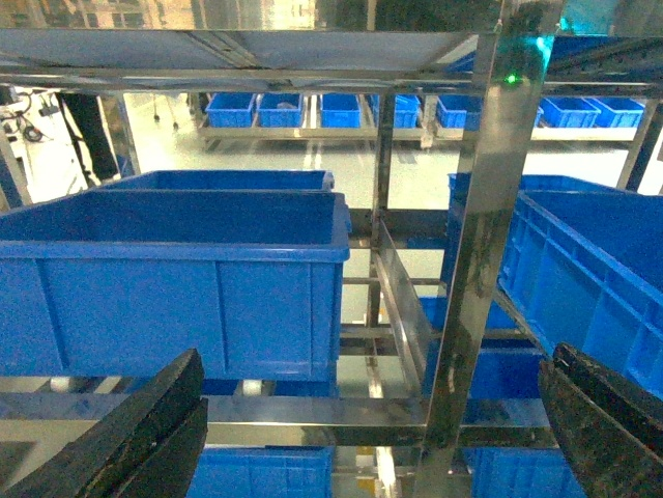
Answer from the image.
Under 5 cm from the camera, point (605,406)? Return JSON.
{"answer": false}

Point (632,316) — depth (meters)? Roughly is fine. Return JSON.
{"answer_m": 0.39}

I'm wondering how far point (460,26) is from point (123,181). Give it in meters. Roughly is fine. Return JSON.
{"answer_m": 0.86}

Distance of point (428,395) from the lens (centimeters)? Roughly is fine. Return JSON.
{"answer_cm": 46}

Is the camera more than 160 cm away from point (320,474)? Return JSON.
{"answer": false}

